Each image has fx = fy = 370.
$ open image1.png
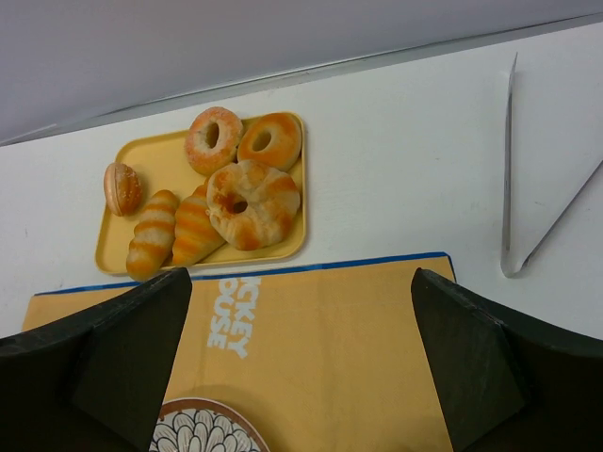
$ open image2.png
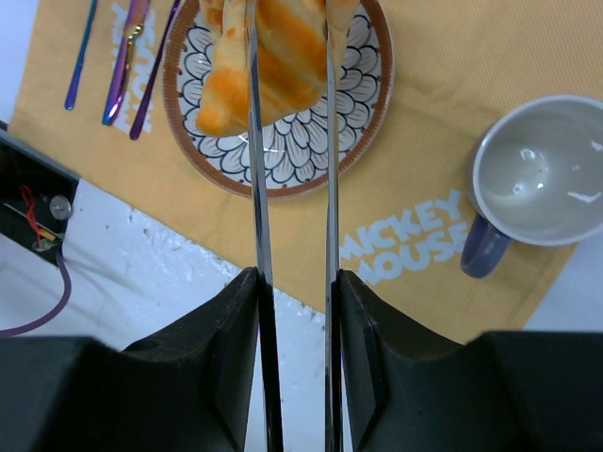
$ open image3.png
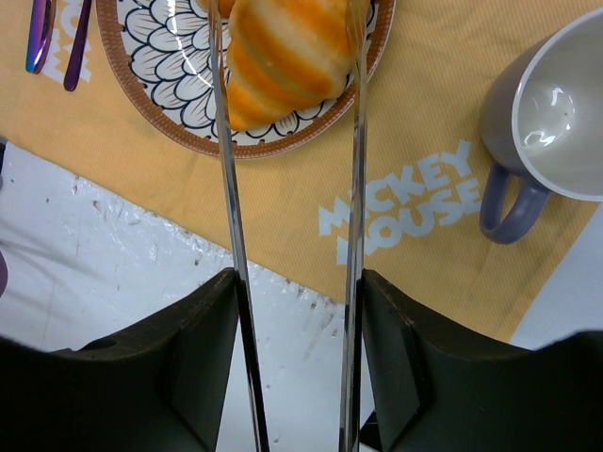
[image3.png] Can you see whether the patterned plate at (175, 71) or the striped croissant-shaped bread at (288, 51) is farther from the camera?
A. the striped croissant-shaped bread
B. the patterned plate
B

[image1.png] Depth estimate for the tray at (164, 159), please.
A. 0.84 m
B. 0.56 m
B

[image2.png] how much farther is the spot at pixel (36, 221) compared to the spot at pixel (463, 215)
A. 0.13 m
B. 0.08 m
A

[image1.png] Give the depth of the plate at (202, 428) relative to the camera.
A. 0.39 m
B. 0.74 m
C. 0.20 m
A

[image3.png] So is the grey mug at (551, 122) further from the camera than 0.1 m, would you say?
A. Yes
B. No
A

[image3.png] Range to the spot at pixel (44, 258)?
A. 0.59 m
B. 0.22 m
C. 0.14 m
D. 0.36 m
D

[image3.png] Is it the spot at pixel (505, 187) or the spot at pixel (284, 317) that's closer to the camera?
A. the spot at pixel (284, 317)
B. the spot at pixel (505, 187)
B

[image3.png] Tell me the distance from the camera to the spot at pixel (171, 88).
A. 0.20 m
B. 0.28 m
B

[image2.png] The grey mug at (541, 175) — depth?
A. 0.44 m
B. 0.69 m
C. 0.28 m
C

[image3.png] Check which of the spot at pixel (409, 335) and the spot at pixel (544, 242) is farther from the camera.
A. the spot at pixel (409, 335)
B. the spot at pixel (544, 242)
B

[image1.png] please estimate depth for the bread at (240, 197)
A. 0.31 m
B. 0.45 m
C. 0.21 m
B

